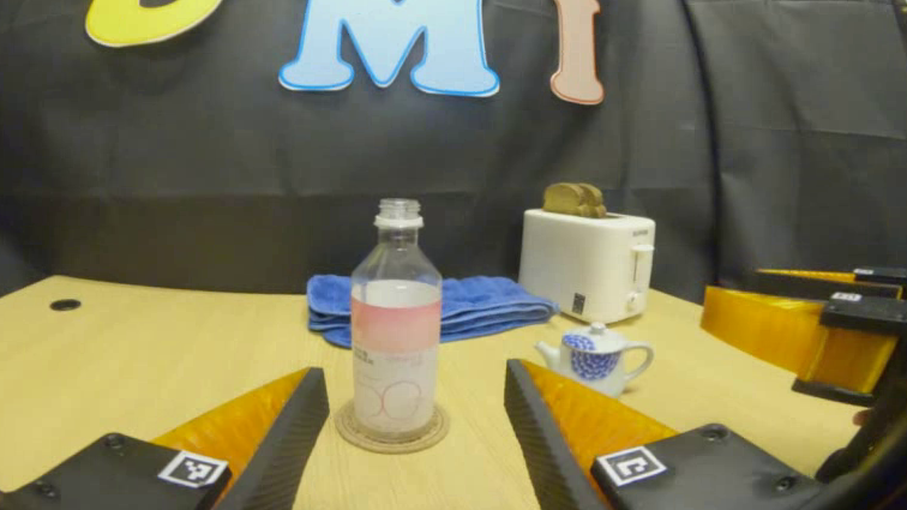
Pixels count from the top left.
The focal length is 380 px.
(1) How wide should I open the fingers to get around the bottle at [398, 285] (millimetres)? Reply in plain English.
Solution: The physical width of the bottle at [398, 285] comes out to 56 mm.
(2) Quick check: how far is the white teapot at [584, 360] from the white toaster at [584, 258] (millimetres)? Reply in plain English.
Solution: The distance separating the white teapot at [584, 360] and the white toaster at [584, 258] is roughly 245 mm.
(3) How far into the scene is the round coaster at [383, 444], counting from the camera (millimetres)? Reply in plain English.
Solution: In this image, the depth of the round coaster at [383, 444] is roughly 233 mm.
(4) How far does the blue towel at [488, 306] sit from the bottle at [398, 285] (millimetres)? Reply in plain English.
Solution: The straight-line distance between the bottle at [398, 285] and the blue towel at [488, 306] is 287 mm.
